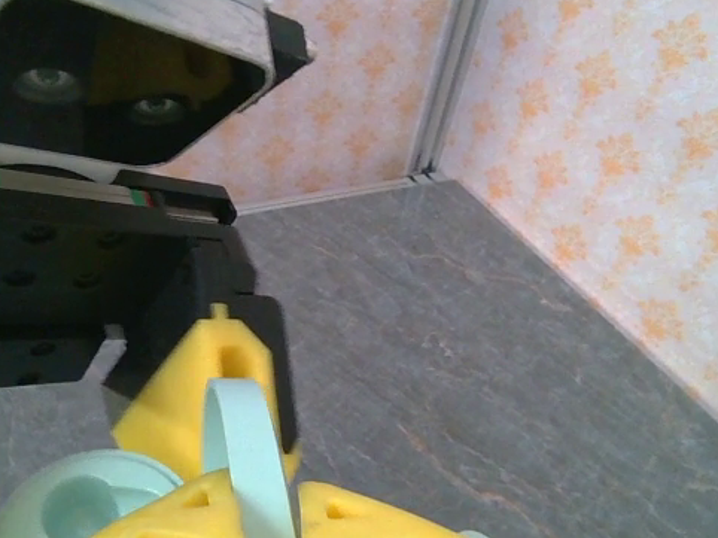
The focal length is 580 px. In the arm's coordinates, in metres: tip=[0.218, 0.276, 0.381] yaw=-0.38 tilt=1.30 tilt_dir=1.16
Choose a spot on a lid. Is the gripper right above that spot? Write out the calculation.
Lid: pixel (243, 435)
Spot straight below the gripper: (286, 507)
Error right in the image ≈ -0.007 m
Error up in the image ≈ 0.008 m
Image right, in the arm's axes = (cos(yaw), sin(yaw)) = (cos(-0.38), sin(-0.38)) = (0.929, -0.371)
Image up, in the arm's axes = (-sin(yaw), cos(yaw)) = (0.371, 0.929)
Move = error right × image right + error up × image up = -0.007 × (0.929, -0.371) + 0.008 × (0.371, 0.929) = (-0.004, 0.010) m
Goal = tip + move = (0.218, 0.276) + (-0.004, 0.010) = (0.214, 0.286) m
Length of the move = √((-0.004)² + 0.010²) = 0.011 m
Lined up (within 0.02 m)? 0.011 < 0.02, so yes
